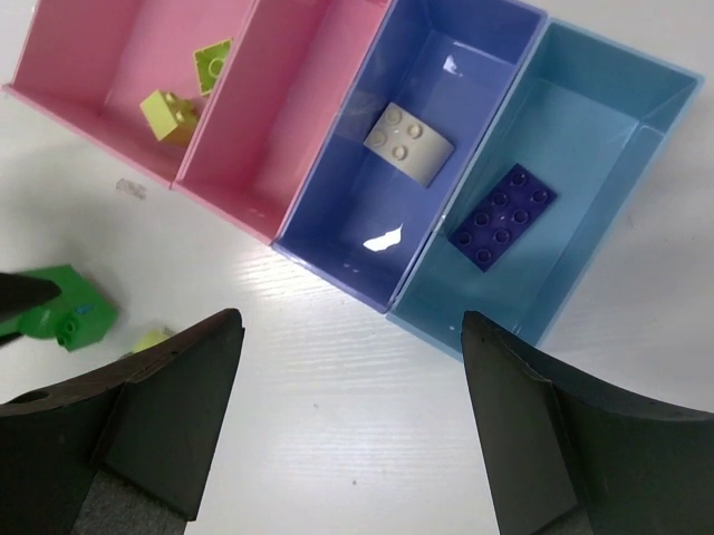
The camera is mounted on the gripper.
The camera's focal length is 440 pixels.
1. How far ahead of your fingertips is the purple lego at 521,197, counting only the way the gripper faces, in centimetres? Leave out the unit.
12.6
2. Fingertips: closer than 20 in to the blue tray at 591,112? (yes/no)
yes
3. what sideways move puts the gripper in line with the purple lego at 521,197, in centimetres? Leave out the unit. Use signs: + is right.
10.1
